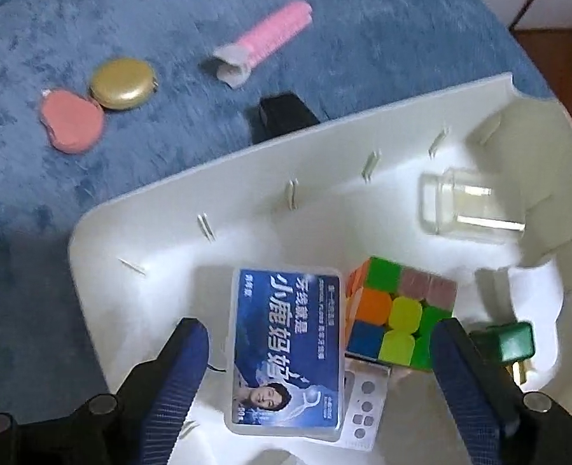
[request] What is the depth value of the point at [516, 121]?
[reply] 24.1 centimeters
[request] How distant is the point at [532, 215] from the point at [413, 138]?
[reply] 11.8 centimeters
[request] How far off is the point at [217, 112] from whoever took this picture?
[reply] 27.8 centimeters
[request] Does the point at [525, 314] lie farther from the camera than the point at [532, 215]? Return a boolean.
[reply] False
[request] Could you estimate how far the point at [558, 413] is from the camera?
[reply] 6.2 centimeters
